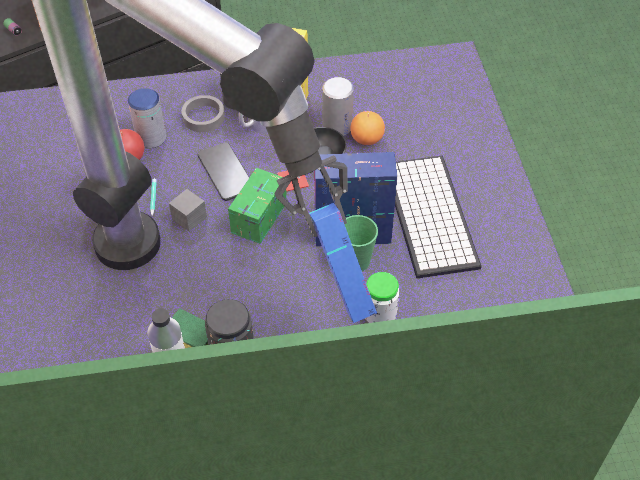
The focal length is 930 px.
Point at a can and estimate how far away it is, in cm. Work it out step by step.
Position in the image: (147, 117)
Opposite edges: (141, 89), (153, 147)
Size in the image = sqrt((153 - 141)^2 + (147 - 89)^2) = 59 px
Real size ≈ 12.9 cm
Distance from the camera = focal length * real size / size in the image = 930 * 12.9 / 59 = 203.3 cm
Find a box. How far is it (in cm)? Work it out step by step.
Position in the image: (343, 262)
Opposite edges: (330, 268), (356, 258)
Size in the image = sqrt((356 - 330)^2 + (268 - 258)^2) = 28 px
Real size ≈ 4.5 cm
Distance from the camera = focal length * real size / size in the image = 930 * 4.5 / 28 = 149.5 cm
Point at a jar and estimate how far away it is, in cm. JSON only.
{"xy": [383, 296], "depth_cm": 166.3}
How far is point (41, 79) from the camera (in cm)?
257.0
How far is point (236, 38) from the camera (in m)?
1.326
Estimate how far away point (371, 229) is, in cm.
178.3
